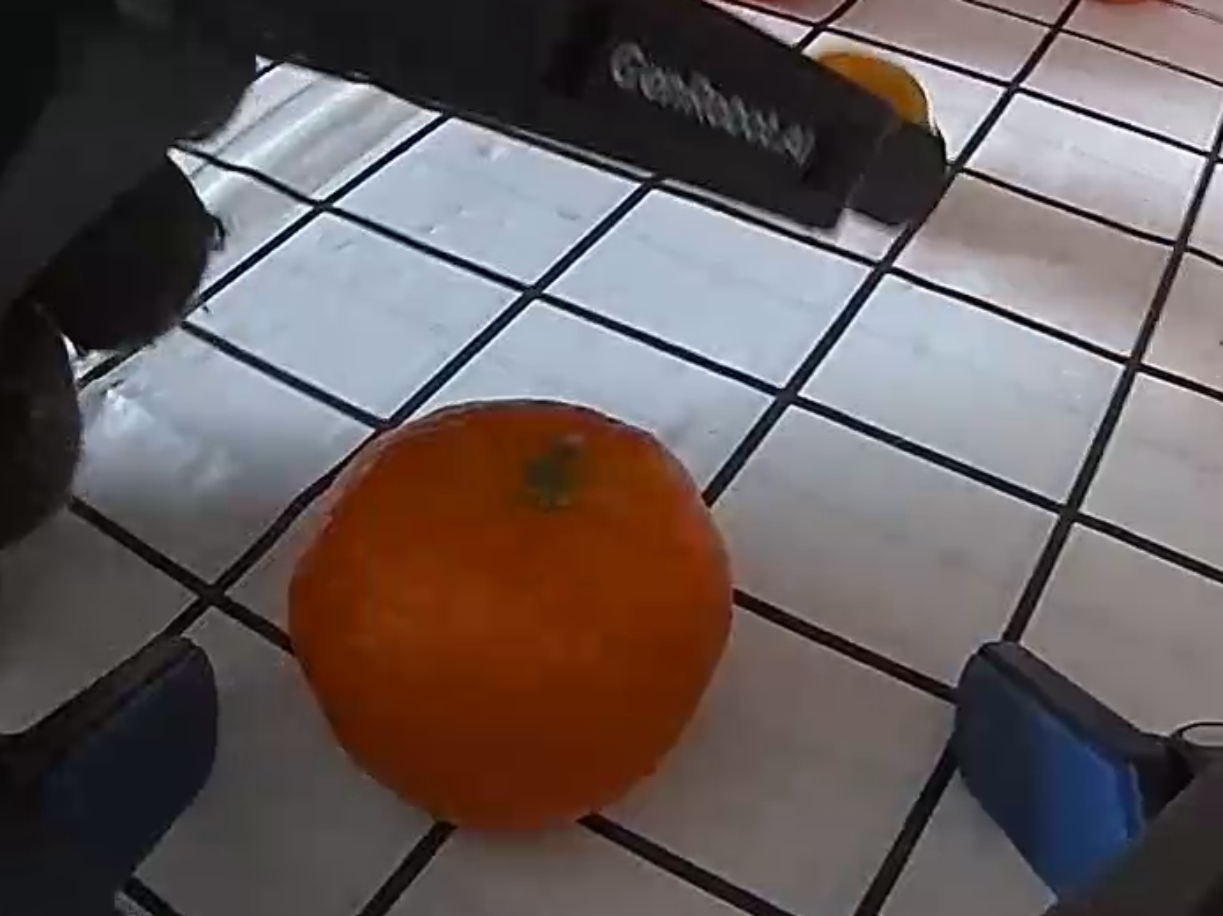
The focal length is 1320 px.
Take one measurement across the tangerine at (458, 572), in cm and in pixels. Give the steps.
Real size ≈ 4.6 cm
Edges: (334, 491), (689, 723)
Apparent size = √((689 − 334)² + (723 − 491)²) = 424 px
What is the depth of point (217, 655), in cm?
16.8
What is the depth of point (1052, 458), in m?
0.196
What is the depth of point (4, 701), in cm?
16.1
